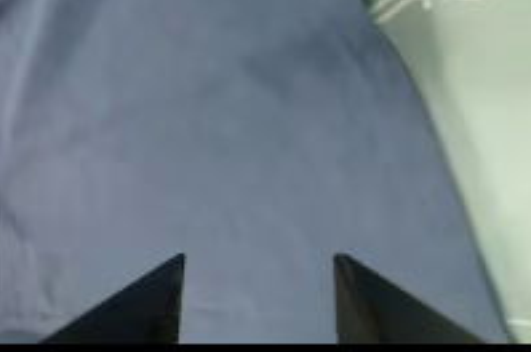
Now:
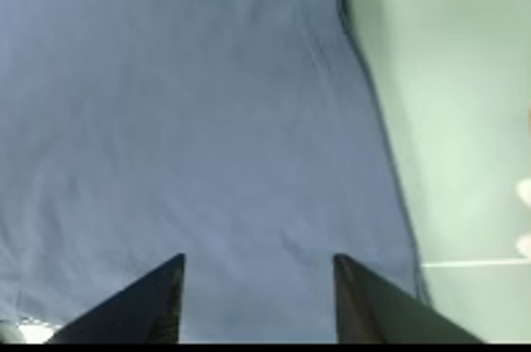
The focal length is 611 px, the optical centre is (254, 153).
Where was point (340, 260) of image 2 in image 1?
on the gripper
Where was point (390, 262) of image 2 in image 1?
[459, 313]
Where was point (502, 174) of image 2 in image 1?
out of view
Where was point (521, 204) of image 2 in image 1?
out of view
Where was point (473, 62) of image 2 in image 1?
out of view
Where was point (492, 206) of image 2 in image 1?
out of view
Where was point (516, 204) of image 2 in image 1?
out of view
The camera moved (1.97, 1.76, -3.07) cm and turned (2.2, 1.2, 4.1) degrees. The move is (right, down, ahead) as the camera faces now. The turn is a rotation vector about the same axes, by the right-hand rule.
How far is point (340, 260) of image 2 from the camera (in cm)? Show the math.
Match in image 1: it moves with the camera, so can't triangulate
Depth ≈ 18.9 cm
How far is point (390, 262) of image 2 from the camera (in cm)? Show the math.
Match in image 1: (459, 313)
Lens distortion: small
Corrected for the turn = (459, 313) rotated by (-2.2, -1.2, -4.1) degrees = (459, 322)
Parallax in x = 459 - 390 = 69 px
Pixels from centre = 459 - 254 = 205 px
Depth = (focal length × move right - pixels from centre × move ahead) / parallax = (611 × 1.97 - 205 × (-3.07)) / 69 = (1203.67 - (-629.35)) / 69 = 1833.02 / 69 = 26.6 cm
